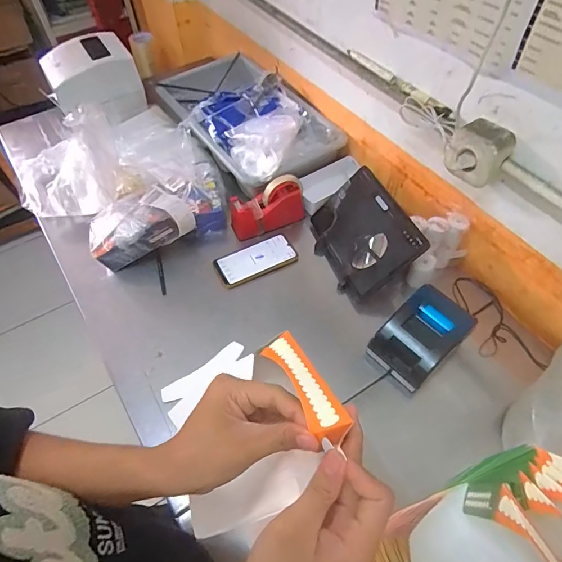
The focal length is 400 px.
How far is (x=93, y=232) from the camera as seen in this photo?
0.861 meters

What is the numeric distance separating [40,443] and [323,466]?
0.880 ft

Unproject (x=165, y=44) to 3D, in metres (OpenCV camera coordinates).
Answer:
(-0.391, -0.789, 1.428)

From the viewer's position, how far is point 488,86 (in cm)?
62.3

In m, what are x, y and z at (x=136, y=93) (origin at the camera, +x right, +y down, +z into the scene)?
(-0.394, -0.505, 1.142)

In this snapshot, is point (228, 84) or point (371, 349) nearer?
point (371, 349)

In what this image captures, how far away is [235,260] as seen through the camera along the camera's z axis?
860 millimetres

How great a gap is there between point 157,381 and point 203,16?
46.36 inches

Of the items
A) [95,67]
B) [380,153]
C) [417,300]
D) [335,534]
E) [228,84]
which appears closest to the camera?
[335,534]

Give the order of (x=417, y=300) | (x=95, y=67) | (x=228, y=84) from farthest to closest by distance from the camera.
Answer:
1. (x=228, y=84)
2. (x=95, y=67)
3. (x=417, y=300)

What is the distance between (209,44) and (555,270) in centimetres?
125.1

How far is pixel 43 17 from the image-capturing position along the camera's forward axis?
191.8 cm

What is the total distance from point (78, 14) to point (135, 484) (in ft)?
7.124

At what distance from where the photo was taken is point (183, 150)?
36.02 inches

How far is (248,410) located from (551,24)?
59.0 centimetres

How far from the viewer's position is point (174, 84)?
3.868ft

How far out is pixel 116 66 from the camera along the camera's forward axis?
3.542 feet

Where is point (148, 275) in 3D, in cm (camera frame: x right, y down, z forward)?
(-28.4, -0.8, 86.4)

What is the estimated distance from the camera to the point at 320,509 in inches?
10.50

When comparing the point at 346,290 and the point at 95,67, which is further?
the point at 95,67

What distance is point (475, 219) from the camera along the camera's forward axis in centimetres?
75.0

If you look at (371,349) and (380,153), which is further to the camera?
(380,153)

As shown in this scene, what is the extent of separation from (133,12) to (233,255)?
1499 mm
